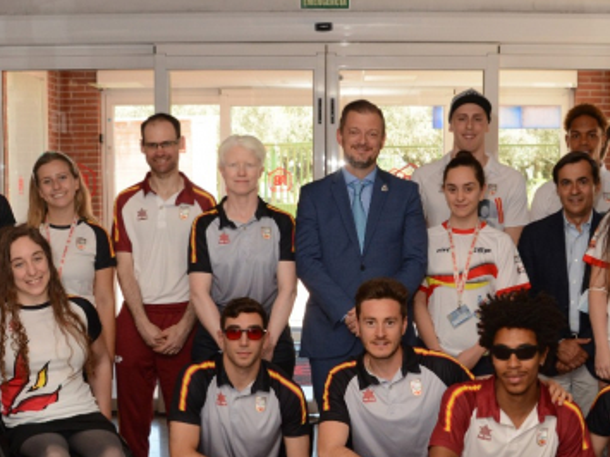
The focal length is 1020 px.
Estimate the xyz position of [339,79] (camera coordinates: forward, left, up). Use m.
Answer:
(6.81, -0.23, 0.98)

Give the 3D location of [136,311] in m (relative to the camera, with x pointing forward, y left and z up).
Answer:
(4.53, 0.74, -0.37)

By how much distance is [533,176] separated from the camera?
6938 millimetres

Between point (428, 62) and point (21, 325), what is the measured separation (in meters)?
3.89

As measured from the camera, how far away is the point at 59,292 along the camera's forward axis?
12.1ft

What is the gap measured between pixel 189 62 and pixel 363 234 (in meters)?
3.13

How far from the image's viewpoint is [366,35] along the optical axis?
21.9 ft

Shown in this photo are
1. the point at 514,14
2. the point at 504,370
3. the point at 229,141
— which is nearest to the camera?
the point at 504,370

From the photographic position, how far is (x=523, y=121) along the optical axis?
6.92 meters

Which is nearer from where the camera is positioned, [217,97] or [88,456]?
[88,456]

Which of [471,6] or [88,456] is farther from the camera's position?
[471,6]

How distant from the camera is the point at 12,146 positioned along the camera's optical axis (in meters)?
7.22

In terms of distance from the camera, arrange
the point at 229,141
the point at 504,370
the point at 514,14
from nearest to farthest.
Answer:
the point at 504,370 → the point at 229,141 → the point at 514,14

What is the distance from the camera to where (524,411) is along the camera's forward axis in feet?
10.7

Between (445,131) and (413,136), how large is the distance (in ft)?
0.73

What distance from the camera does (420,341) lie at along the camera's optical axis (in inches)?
166

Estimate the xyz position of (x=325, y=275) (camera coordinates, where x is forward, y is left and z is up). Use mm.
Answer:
(4037, -83, -189)

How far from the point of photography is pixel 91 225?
436cm

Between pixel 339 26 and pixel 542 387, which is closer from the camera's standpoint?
pixel 542 387

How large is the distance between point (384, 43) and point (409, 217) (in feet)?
9.61

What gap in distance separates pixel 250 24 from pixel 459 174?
3.09 m

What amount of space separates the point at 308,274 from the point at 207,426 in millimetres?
770

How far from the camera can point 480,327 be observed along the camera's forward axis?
11.1 feet
